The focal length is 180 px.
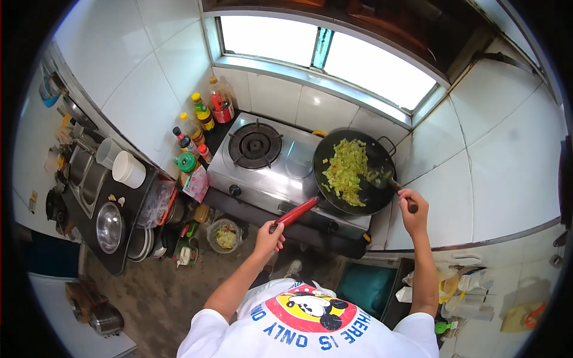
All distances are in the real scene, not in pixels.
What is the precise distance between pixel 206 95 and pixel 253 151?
1.219 ft

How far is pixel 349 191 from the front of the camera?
0.68 meters

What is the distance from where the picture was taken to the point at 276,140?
0.77 metres

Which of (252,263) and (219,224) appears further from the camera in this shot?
(219,224)

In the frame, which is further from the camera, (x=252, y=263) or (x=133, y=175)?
(x=133, y=175)

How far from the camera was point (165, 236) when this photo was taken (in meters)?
0.85

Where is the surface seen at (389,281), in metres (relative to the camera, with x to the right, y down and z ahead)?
(0.507, 0.524, 0.765)

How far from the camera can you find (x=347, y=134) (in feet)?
2.39

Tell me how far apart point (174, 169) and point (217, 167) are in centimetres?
25.0

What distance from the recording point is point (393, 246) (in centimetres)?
61.2

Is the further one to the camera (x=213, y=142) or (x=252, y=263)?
(x=213, y=142)

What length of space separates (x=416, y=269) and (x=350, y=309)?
8.42 inches

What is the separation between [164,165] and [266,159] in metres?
0.46

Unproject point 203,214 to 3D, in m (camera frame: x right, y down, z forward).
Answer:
(-0.640, 0.231, 1.182)

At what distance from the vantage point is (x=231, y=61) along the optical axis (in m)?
0.66

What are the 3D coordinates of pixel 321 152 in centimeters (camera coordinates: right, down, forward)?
(10.9, -11.1, 67.7)

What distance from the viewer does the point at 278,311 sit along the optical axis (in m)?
0.23

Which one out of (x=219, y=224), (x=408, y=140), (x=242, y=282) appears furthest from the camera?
(x=219, y=224)

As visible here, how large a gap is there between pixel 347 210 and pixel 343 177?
0.13m

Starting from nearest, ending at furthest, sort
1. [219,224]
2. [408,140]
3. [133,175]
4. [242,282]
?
[242,282] < [133,175] < [408,140] < [219,224]

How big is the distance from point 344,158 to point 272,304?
0.60 m

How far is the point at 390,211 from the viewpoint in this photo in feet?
2.13

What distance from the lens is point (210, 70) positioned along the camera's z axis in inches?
27.05
